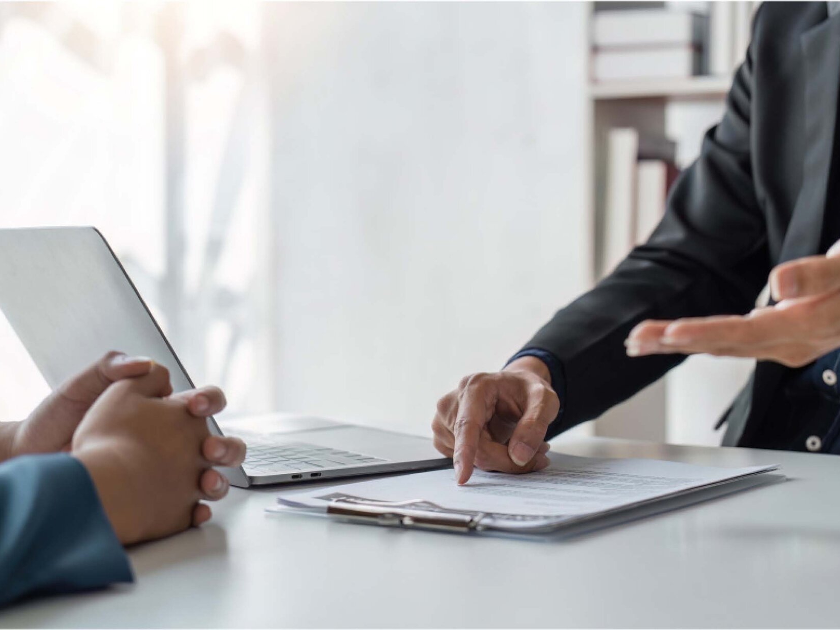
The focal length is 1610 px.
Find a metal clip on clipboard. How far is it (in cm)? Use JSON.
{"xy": [404, 514], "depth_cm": 98.5}
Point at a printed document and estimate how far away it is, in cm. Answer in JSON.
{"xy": [533, 490], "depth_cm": 107.0}
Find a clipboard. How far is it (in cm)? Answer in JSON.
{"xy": [542, 533], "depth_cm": 96.0}
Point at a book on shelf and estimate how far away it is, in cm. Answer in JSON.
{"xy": [619, 196], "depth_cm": 233.2}
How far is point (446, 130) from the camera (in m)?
2.620
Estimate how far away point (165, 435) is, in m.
0.978
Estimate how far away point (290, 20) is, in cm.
276.7
